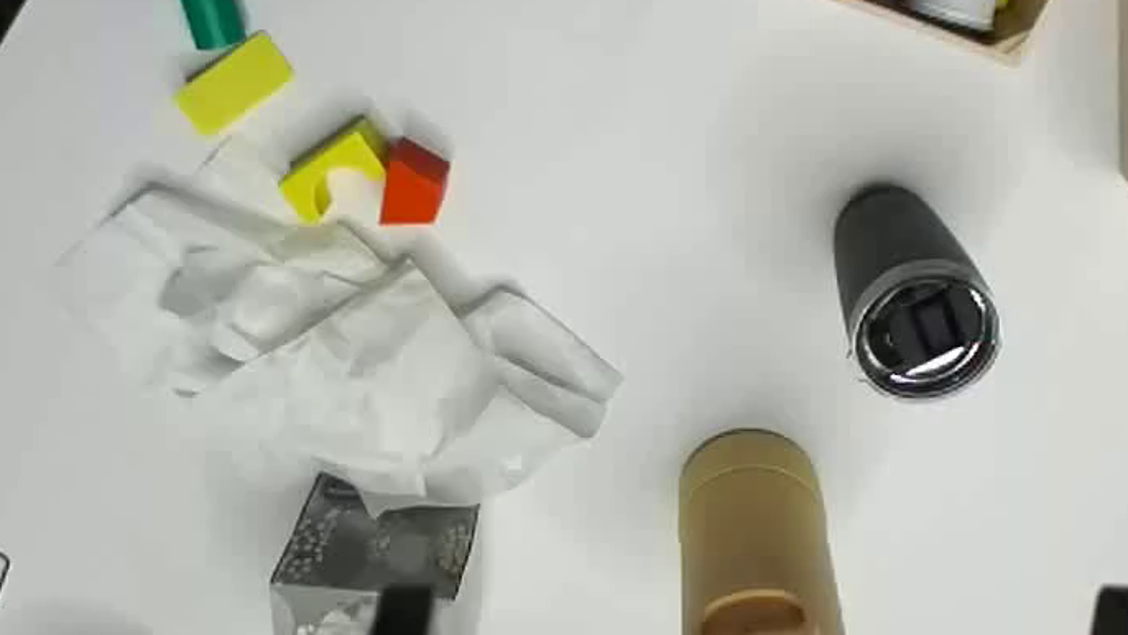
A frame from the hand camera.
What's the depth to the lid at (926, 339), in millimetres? About 597 mm from the camera.
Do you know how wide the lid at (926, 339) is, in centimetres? The lid at (926, 339): about 6.7 cm.
